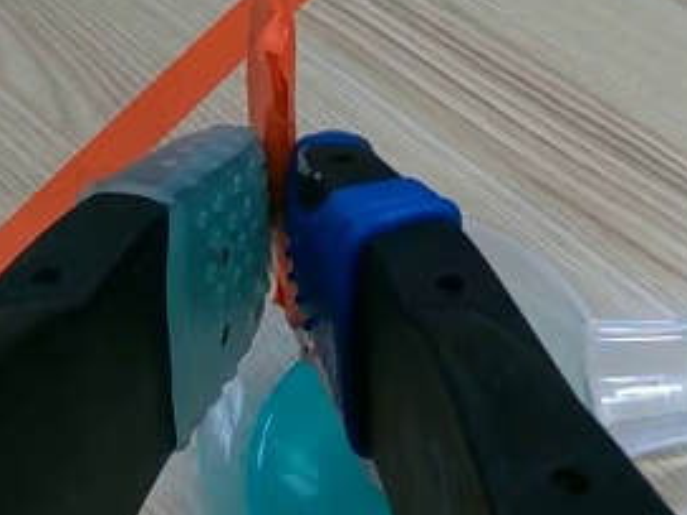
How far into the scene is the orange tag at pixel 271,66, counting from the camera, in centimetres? Around 12.4 cm.
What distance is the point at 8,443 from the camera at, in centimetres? Around 7.8 cm.
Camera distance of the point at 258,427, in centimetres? Around 27.2 cm.
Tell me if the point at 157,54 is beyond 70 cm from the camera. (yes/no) No.
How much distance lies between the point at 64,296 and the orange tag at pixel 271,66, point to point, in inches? Around 1.9 in.
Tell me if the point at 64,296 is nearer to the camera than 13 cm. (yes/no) Yes.
